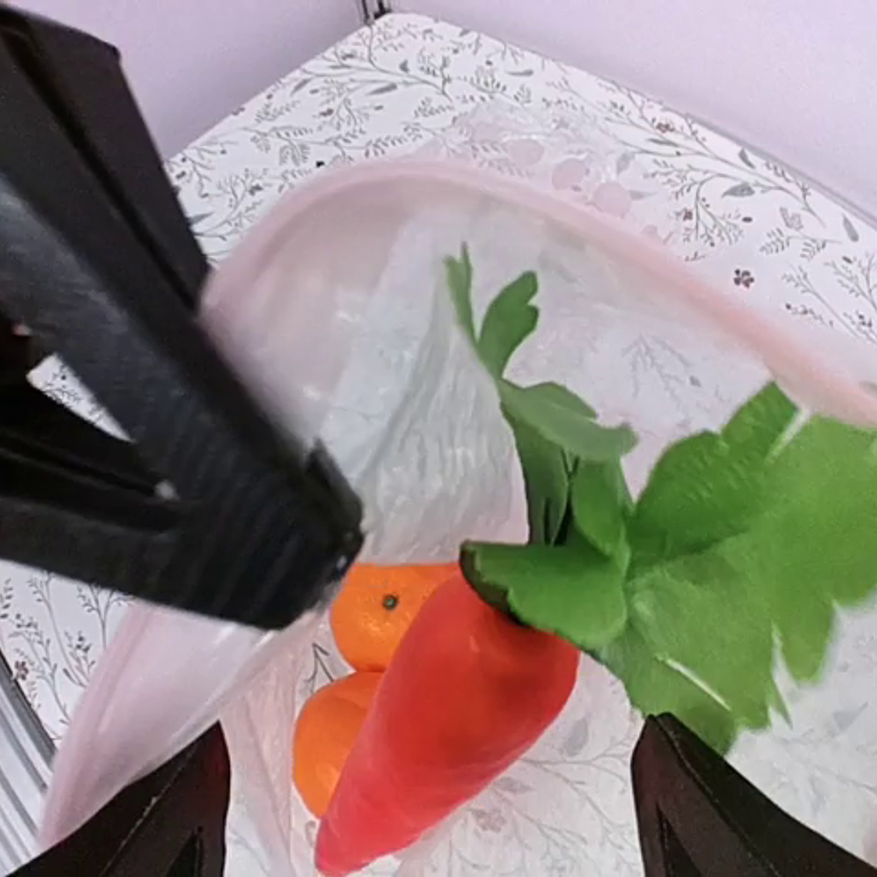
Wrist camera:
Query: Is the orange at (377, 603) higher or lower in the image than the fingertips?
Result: higher
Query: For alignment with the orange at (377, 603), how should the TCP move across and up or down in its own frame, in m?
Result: 0.02 to the left, 0.10 down
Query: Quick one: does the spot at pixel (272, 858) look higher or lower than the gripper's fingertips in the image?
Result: lower
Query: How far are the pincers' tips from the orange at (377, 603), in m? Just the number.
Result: 0.18
